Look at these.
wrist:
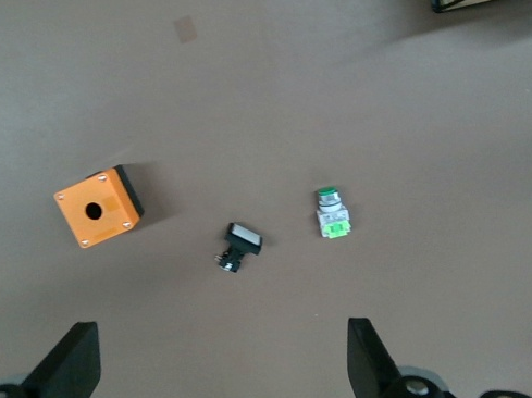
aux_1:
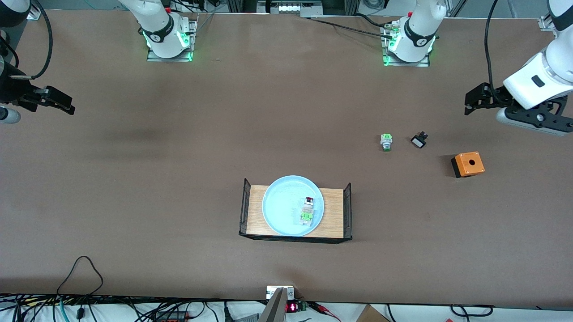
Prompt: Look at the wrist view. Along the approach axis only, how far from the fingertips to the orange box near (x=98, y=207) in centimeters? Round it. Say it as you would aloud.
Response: thirty-six centimetres

